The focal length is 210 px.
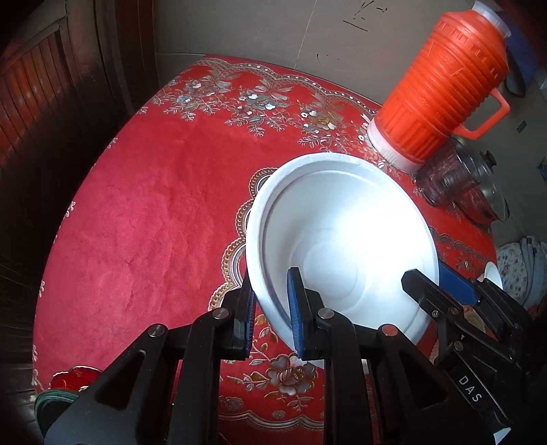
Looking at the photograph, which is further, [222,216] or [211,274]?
[222,216]

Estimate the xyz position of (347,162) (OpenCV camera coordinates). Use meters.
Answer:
(0.057, -0.046, 0.146)

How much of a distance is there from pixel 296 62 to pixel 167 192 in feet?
1.300

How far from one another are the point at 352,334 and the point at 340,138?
29.9 centimetres

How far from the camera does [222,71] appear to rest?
1.058 feet

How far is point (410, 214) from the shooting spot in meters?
0.147

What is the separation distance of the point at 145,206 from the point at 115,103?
1.420 feet

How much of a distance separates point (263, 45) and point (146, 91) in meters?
0.342

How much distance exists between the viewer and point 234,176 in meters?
0.228

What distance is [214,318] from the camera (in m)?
0.075

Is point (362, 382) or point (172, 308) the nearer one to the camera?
point (362, 382)

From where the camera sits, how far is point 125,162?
0.208 meters

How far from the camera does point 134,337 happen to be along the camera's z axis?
0.140 meters

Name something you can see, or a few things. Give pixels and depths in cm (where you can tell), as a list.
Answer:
- white deep plate [342,240]: 17.1 cm
- orange thermos jug [441,89]
- red flowered tablecloth [144,219]: 18.7 cm

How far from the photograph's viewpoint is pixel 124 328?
0.141 m

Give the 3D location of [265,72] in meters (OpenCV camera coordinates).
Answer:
(-0.011, -0.307, 0.347)

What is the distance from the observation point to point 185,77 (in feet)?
0.984

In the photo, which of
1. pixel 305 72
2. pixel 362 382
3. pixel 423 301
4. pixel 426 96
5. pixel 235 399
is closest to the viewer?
pixel 362 382
